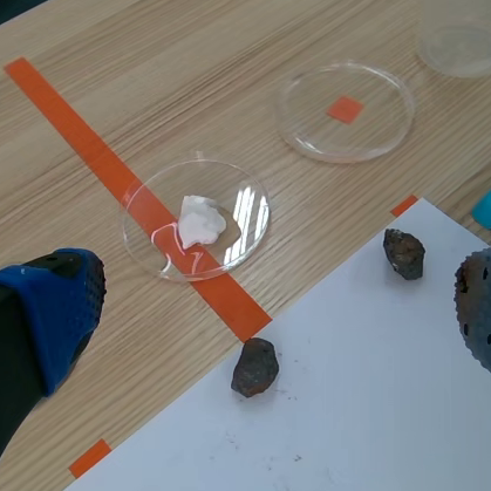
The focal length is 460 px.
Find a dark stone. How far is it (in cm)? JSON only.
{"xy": [257, 367], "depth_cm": 21.0}
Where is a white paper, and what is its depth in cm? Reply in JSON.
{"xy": [382, 437], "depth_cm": 20.8}
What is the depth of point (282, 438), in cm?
21.2
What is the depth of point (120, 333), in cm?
24.8
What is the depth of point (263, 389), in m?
0.219
